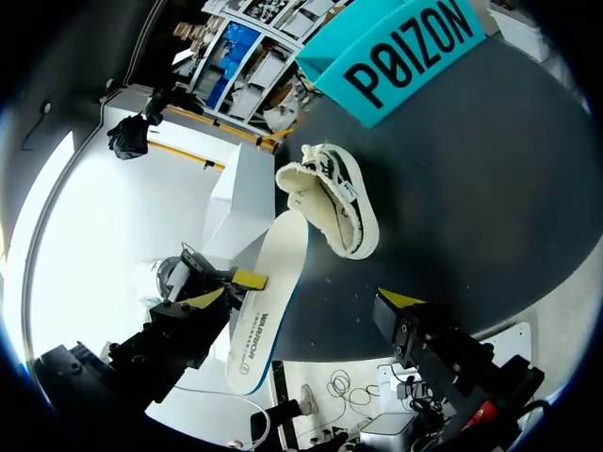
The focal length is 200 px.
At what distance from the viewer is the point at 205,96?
2.005m

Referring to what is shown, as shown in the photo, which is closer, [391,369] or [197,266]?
[197,266]

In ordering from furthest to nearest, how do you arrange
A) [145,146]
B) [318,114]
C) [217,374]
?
[217,374] → [145,146] → [318,114]

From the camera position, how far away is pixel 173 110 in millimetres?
1510

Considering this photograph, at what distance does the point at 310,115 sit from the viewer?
1.902 ft

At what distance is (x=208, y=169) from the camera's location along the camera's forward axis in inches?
74.09

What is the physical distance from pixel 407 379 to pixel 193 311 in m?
1.025

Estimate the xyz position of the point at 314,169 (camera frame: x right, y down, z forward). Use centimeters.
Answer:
(1.7, -8.3, 29.8)

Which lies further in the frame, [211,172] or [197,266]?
[211,172]

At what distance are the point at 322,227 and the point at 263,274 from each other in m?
0.133

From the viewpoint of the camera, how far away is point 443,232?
0.215 metres

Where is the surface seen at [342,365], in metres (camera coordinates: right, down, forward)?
(0.259, 0.934, 1.047)

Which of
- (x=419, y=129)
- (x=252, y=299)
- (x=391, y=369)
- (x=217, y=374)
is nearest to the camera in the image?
(x=252, y=299)

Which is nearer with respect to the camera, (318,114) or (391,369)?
(318,114)

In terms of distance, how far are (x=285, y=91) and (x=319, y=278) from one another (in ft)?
7.904

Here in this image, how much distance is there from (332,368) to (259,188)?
49.98 inches

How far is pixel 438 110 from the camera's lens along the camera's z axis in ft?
0.776

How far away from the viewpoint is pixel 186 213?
5.202 feet

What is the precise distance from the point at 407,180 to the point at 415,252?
11.4 centimetres

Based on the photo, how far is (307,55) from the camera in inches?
16.19

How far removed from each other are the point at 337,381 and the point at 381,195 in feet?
4.382

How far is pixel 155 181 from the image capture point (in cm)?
147.3

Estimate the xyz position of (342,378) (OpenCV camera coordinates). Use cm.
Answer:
(26.2, 102.7, 101.2)
